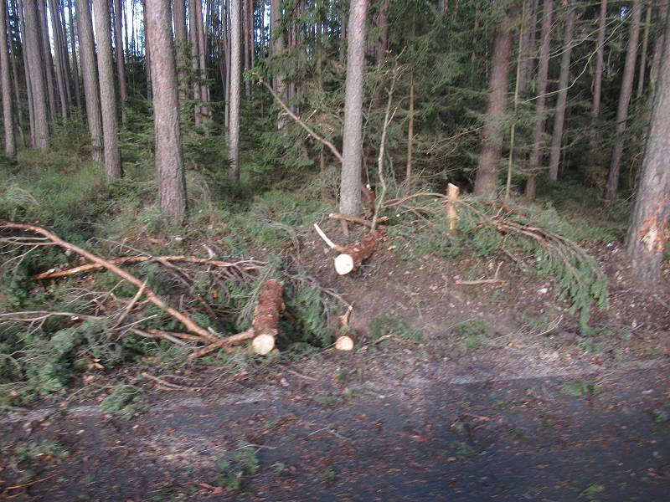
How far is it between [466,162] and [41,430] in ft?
38.6

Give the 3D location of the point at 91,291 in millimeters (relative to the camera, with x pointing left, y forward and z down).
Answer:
(3701, 7113, 618)

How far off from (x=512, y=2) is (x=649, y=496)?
10178 millimetres

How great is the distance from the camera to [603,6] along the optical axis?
14.9 m

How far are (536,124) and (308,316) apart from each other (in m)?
8.59

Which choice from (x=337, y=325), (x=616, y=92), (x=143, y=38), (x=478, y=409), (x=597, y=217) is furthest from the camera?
(x=143, y=38)

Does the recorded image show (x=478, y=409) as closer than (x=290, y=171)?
Yes

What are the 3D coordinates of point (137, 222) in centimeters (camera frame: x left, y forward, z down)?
(388, 920, -57)

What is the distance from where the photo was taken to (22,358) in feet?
18.8

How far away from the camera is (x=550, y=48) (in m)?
15.3

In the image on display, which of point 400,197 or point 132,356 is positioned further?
point 400,197

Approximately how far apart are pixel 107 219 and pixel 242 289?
151 inches

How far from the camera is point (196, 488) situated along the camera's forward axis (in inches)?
156

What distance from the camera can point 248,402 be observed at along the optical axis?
209 inches

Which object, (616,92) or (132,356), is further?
(616,92)

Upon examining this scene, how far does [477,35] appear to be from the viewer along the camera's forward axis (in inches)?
460

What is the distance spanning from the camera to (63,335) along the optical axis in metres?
5.96

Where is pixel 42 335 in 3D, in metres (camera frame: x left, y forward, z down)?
(3.93, 6.28, 1.13)

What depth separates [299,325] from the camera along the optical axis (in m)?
7.59

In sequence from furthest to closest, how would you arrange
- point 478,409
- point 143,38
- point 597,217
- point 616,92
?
point 143,38 > point 616,92 > point 597,217 > point 478,409

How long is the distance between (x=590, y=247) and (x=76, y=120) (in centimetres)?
1697

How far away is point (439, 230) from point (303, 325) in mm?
3165

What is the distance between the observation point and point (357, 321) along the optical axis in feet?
25.5
